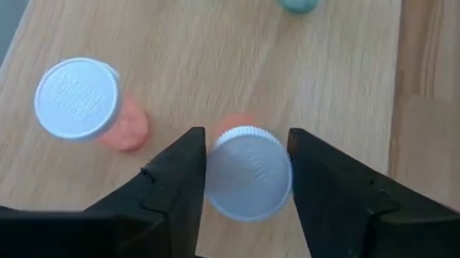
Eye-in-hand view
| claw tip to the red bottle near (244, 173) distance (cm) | 1.3 |
